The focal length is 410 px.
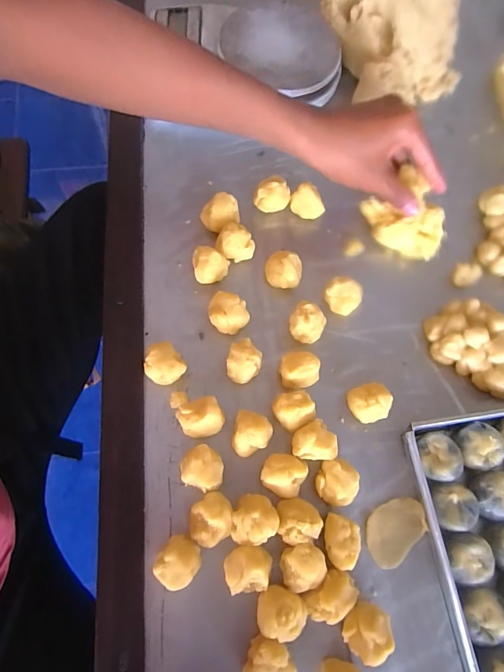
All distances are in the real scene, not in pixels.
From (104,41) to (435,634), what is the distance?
503 millimetres

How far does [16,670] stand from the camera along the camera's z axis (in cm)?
37.4

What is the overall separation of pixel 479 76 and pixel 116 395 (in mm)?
582

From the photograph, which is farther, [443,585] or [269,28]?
[269,28]

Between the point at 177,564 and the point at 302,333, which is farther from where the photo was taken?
the point at 302,333

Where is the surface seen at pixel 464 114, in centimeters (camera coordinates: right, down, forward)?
(25.9, -26.8, 52.9)

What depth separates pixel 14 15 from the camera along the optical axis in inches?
11.00

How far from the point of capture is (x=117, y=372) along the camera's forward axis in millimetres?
371

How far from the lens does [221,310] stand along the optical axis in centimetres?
36.7

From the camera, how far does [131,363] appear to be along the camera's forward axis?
37.3 cm

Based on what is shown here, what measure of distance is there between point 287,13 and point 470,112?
24.9 cm

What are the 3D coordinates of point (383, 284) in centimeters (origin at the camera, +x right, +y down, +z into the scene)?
(13.1, -4.9, 41.7)

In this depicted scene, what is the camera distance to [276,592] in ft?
0.960

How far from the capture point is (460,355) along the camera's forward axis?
1.213 feet

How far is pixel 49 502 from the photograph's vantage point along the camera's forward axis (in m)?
0.952

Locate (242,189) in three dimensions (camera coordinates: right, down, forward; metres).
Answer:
(-0.010, -0.154, 0.450)

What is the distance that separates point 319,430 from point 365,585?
0.126 meters

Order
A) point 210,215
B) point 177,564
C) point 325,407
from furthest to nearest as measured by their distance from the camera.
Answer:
point 210,215 > point 325,407 > point 177,564

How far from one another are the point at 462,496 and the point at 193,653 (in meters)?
0.243

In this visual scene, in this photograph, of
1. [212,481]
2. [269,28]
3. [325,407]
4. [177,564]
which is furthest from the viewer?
[269,28]

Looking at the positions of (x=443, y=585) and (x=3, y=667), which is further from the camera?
(x=3, y=667)

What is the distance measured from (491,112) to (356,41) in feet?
0.609

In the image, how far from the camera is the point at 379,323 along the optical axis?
0.397 m
